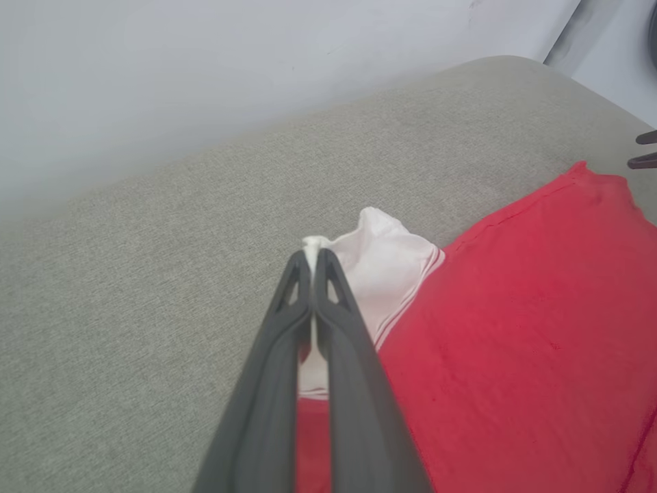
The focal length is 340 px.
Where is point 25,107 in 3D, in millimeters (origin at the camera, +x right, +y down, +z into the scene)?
(-341, -157, 358)

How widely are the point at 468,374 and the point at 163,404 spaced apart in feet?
0.66

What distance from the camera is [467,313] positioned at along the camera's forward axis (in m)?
0.26

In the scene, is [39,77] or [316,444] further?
[39,77]

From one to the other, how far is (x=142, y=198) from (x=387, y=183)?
237 millimetres

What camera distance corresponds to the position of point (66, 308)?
9.48 inches

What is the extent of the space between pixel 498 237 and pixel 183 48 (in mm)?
430

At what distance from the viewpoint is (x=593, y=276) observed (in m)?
0.29

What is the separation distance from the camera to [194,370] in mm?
222

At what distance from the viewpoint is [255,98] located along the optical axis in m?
0.52

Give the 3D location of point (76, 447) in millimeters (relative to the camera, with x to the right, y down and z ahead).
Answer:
(-148, 118, 192)

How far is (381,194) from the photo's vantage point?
0.33 metres

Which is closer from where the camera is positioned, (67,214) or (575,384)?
(575,384)

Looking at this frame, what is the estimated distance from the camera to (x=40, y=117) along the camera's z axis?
1.224 feet

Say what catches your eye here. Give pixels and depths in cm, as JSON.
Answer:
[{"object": "pale wall", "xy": [98, 90], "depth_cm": 38.8}]

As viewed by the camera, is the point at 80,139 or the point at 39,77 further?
the point at 80,139

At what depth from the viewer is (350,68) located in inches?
23.22

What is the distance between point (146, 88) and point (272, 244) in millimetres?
306
